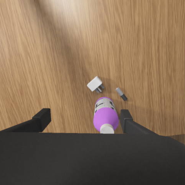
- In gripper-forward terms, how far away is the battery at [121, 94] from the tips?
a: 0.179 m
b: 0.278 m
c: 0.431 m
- b: 0.278 m
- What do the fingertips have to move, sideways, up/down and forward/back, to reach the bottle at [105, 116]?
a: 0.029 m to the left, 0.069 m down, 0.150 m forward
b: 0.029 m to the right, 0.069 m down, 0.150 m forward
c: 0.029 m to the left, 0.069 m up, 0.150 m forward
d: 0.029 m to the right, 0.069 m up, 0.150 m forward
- b: 0.029 m to the right, 0.069 m down, 0.150 m forward
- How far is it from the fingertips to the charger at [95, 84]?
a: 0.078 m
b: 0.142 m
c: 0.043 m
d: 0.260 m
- d: 0.260 m
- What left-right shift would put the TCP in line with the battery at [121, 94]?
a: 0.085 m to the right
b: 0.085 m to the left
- a: 0.085 m to the right
